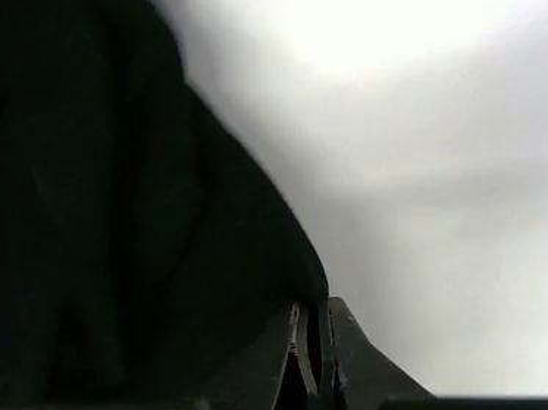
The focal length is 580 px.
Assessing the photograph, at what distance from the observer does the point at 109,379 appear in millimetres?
182

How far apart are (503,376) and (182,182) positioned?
0.131m

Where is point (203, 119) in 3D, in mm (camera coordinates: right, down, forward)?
(-20, -24, 170)

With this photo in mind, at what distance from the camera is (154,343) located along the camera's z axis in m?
0.181

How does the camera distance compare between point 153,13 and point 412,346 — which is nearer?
point 153,13

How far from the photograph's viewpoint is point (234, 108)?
0.172 m

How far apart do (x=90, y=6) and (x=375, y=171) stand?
9.3 centimetres

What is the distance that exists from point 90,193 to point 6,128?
3.0 cm

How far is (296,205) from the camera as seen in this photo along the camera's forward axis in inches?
7.11

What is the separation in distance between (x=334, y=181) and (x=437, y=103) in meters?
0.039

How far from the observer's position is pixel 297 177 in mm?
178

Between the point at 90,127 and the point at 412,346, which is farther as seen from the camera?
the point at 412,346

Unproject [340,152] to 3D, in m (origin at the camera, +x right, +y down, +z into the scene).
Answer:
(0.020, -0.016, 0.176)

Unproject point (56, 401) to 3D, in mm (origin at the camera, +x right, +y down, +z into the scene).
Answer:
(-68, 62, 183)

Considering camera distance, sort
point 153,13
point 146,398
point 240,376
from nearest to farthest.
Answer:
1. point 240,376
2. point 153,13
3. point 146,398

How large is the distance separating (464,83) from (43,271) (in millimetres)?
139

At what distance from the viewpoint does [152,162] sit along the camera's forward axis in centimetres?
17.1

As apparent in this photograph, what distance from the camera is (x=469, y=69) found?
0.562 feet

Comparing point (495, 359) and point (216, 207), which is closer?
point (216, 207)

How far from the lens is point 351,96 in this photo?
17.2 centimetres

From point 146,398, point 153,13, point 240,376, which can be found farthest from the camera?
point 146,398

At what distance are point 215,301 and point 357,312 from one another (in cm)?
4.8

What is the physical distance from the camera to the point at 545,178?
7.13 inches
